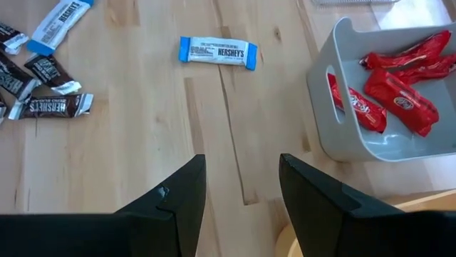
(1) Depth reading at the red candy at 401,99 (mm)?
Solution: about 259 mm
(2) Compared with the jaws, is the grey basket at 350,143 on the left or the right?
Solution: right
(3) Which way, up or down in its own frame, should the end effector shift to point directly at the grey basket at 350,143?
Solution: down
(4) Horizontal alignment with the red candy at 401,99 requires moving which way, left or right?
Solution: right
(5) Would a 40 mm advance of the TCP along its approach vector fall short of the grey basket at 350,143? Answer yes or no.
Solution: yes
